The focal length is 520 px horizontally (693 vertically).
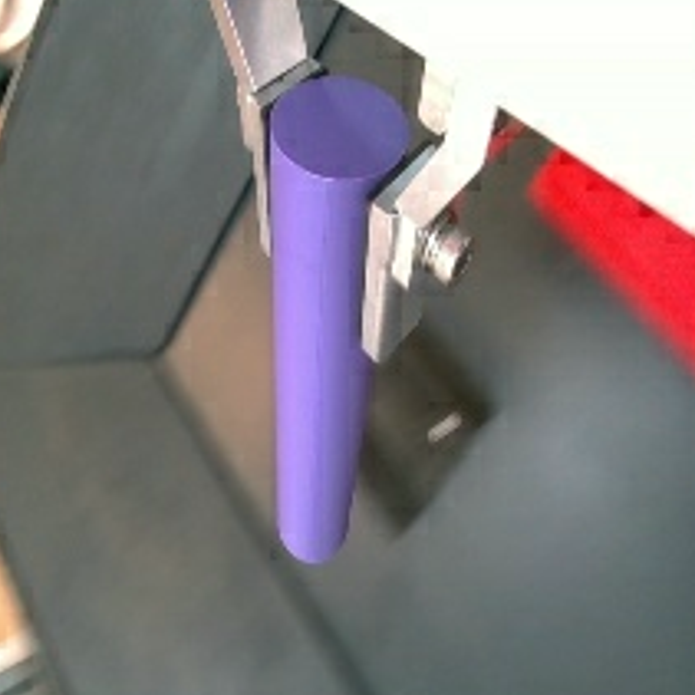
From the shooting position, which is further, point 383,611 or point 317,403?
point 383,611

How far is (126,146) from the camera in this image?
1.586 feet

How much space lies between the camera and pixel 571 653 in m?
0.40

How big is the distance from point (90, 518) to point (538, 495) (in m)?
0.41

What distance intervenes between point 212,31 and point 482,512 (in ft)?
1.29

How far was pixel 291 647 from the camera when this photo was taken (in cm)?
46.7

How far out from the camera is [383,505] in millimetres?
426

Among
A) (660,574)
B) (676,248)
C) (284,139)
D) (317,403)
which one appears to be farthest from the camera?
(660,574)

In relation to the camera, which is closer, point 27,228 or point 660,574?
point 660,574

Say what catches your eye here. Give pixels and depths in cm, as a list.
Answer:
- smooth purple cylinder (314,383): 15.1 cm

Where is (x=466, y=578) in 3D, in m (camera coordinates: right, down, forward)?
(0.099, 0.145, 0.430)

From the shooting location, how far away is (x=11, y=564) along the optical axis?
1.501ft

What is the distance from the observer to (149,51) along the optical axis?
459mm

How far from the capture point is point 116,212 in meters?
0.50

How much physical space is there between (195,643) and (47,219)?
34.3 centimetres

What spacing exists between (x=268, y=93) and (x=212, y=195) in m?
0.41

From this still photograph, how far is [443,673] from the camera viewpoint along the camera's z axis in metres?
0.44

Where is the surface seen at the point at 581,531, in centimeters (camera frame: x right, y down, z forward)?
(17.7, 10.5, 39.5)
